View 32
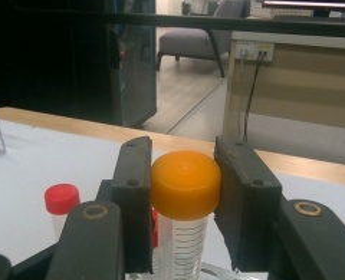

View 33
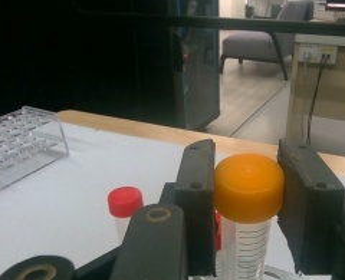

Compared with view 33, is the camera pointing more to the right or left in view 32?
right
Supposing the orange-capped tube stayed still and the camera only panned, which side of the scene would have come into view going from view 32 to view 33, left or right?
left
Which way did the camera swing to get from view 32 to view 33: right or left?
left
